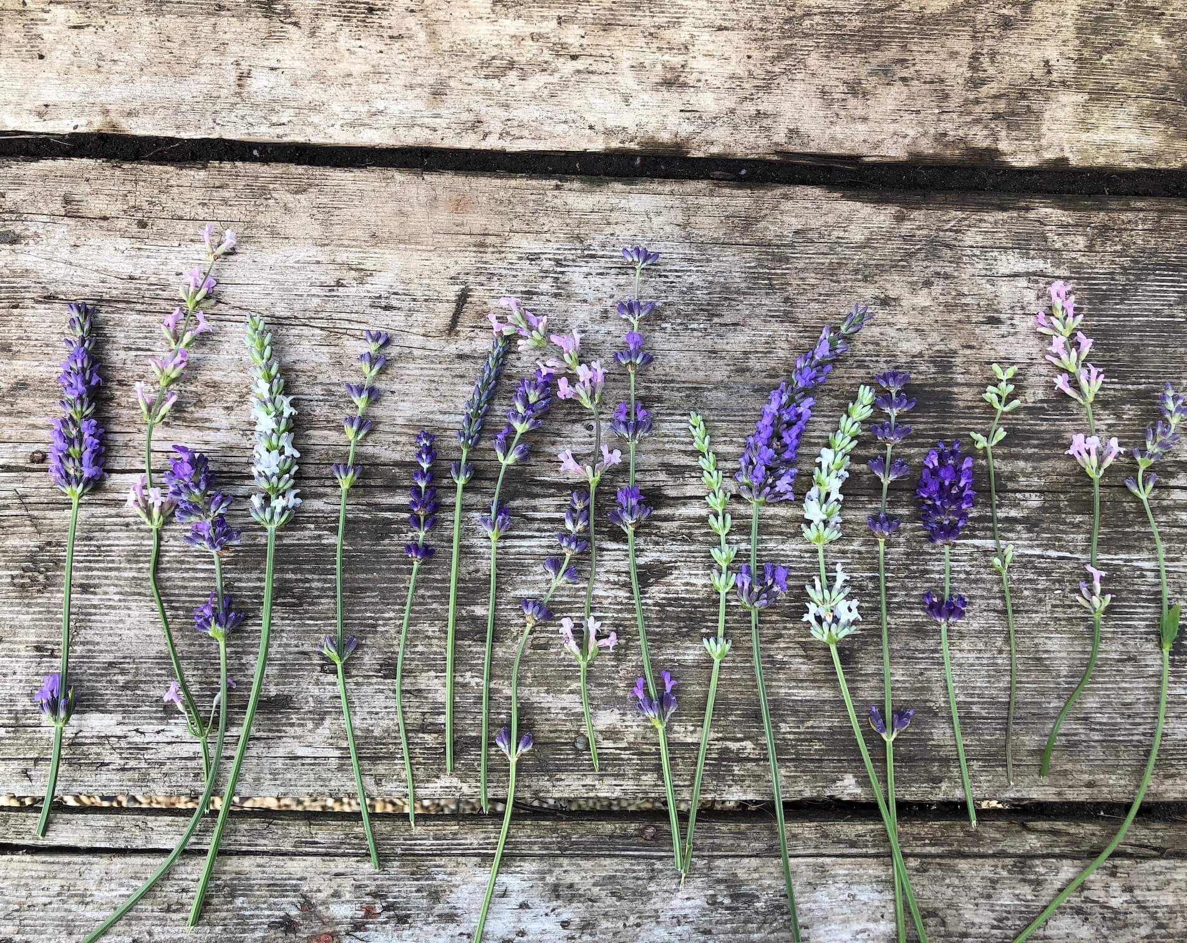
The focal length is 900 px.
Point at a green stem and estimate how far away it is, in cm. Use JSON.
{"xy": [768, 725], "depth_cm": 25.0}
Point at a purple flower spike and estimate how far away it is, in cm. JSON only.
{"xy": [77, 411], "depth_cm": 25.6}
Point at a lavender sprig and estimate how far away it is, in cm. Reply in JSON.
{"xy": [776, 485], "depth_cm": 25.3}
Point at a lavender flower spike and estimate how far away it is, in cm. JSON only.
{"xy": [273, 519], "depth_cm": 25.1}
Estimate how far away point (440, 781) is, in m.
0.252
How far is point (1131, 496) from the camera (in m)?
0.269
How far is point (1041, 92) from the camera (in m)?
0.284
